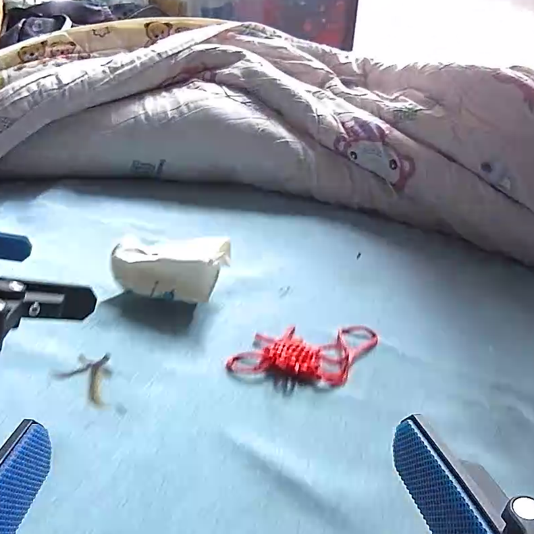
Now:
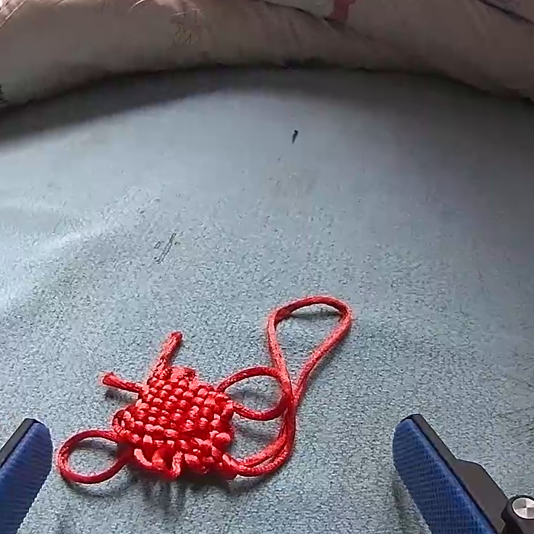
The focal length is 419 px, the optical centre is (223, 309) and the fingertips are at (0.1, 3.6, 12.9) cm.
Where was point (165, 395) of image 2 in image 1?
[289, 344]
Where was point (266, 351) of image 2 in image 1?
[336, 342]
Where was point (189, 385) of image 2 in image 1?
[301, 343]
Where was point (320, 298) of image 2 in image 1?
[364, 327]
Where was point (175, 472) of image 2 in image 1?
[294, 373]
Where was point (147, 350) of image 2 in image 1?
[276, 330]
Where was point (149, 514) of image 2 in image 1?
[276, 391]
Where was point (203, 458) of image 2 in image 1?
[308, 370]
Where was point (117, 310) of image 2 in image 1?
[258, 312]
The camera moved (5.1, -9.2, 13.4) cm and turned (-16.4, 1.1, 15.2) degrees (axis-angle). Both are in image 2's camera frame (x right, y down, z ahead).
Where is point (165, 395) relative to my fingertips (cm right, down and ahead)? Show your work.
In image 1: (289, 344)
Lens distortion: small
Without the rotation = (289, 344) rotated by (16.4, -1.1, -15.2) degrees = (273, 206)
Parallax in y = 206 - 395 = -189 px
Pixels from centre = 206 - 309 = -103 px
Depth = (focal length · move down - pixels from centre · move ahead) / parallax = (419 · (-9.2) - (-103) · 13.4) / (-189) = (-3854.8 - (-1380.2)) / (-189) = -2474.6 / (-189) = 13.1 cm
Right of the camera = (x - centre x) · depth / focal length = (165 - 223) · 13.1 / 419 = -1.8 cm
Down from the camera = (y - centre y) · depth / focal length = (395 - 309) · 13.1 / 419 = 2.7 cm
From the fingertips = (right, down, depth) - fingertips = (-1.8, 2.7, 13.1) - (0.1, 3.6, 12.9) = (-1.9, -0.9, 0.2) cm
Is that point where the fingertips would close? yes
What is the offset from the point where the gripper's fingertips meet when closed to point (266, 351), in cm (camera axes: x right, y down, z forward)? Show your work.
In image 1: (336, 342)
Lens distortion: small
Without the rotation = (336, 342) rotated by (16.4, -1.1, -15.2) degrees = (319, 191)
Parallax in y = 191 - 351 = -160 px
Pixels from centre = 191 - 309 = -118 px
Depth = (focal length · move down - pixels from centre · move ahead) / parallax = (419 · (-9.2) - (-118) · 13.4) / (-160) = (-3854.8 - (-1581.2)) / (-160) = -2273.6 / (-160) = 14.2 cm
Right of the camera = (x - centre x) · depth / focal length = (266 - 223) · 14.2 / 419 = 1.5 cm
Down from the camera = (y - centre y) · depth / focal length = (351 - 309) · 14.2 / 419 = 1.4 cm
From the fingertips = (right, down, depth) - fingertips = (1.5, 1.4, 14.2) - (0.1, 3.6, 12.9) = (1.4, -2.2, 1.3) cm
Is that point where the fingertips would close? no
